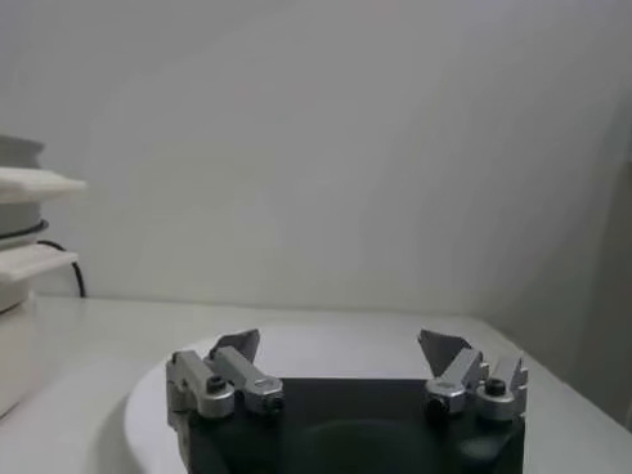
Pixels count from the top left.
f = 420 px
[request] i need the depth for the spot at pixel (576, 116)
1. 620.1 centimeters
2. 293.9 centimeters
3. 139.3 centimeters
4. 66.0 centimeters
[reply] 4. 66.0 centimeters
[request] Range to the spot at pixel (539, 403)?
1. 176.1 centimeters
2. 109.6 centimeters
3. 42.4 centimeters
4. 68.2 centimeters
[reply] 3. 42.4 centimeters
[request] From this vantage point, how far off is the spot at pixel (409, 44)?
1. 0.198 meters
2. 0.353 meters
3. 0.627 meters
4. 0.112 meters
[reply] 3. 0.627 meters
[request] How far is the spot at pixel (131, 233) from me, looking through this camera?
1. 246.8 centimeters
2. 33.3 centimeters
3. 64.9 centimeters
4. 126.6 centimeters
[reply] 3. 64.9 centimeters
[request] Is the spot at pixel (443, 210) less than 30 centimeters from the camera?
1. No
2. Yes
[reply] 1. No
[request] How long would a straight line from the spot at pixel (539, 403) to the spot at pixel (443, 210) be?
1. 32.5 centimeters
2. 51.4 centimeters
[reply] 1. 32.5 centimeters
